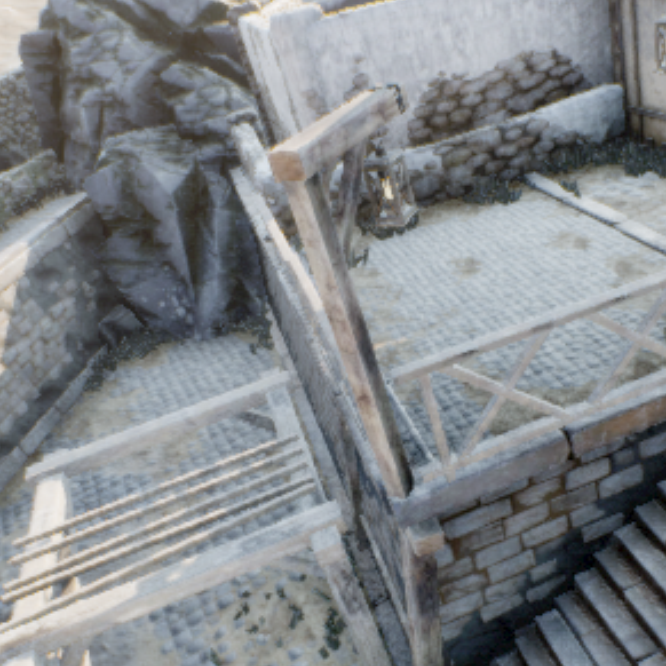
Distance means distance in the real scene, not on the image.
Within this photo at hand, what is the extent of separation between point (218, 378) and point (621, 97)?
32.2ft

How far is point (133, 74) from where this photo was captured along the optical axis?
1939 centimetres

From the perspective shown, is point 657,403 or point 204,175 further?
point 204,175

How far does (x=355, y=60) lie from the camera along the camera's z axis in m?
11.8

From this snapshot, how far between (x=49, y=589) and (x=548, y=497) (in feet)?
15.8

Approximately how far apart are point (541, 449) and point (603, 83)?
8227 mm

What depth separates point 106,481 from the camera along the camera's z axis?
14109mm

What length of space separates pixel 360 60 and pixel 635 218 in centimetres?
496

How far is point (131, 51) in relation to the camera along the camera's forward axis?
19.8m

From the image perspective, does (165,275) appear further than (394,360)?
Yes

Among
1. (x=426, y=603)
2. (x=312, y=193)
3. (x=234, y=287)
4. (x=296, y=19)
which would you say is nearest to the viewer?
(x=312, y=193)

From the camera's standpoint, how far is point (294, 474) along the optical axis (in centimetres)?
735

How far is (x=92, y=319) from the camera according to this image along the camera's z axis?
747 inches

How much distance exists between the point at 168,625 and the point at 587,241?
7809 millimetres

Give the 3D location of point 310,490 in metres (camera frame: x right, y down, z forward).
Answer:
(-0.20, 1.54, 6.99)

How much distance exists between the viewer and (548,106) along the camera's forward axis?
1201cm

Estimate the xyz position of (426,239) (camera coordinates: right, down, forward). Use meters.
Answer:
(1.45, -1.37, 11.10)

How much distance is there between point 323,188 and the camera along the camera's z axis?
5.05 meters

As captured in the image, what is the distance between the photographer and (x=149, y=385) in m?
17.2

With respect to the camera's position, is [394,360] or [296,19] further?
[296,19]

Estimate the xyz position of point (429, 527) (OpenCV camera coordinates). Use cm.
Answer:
(84, 169, 614)

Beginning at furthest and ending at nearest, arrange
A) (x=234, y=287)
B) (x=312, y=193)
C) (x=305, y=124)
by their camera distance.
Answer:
1. (x=234, y=287)
2. (x=305, y=124)
3. (x=312, y=193)

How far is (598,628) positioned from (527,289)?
13.1ft
